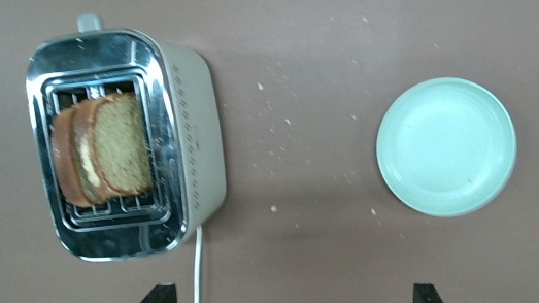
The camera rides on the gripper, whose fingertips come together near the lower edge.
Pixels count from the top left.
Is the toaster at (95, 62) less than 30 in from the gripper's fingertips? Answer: Yes.
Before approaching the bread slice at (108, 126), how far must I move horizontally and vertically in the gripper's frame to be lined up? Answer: 0.204 m left, then 0.057 m up.
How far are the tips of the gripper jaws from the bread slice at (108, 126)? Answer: 0.321 m.
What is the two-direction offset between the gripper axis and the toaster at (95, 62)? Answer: 0.225 m left, then 0.122 m up.
